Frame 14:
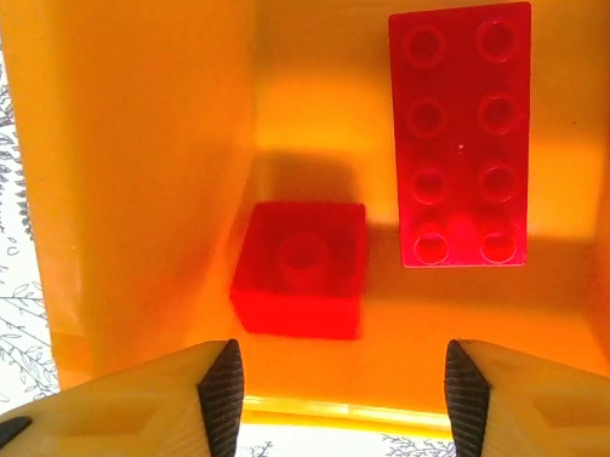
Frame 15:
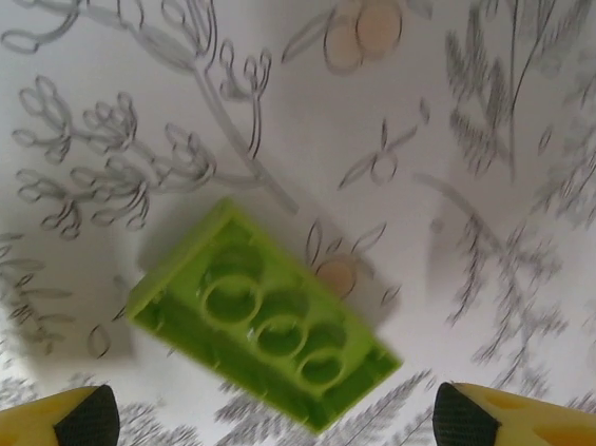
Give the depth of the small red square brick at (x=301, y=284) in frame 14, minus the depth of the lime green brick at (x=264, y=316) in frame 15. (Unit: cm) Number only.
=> 2.6
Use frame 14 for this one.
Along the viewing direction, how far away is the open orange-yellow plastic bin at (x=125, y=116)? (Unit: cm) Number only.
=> 7.8
